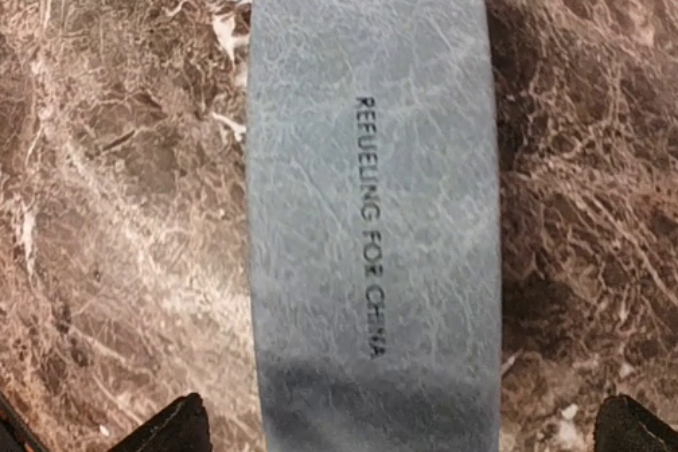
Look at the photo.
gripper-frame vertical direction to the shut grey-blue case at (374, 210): up
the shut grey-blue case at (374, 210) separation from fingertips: 5.3 cm
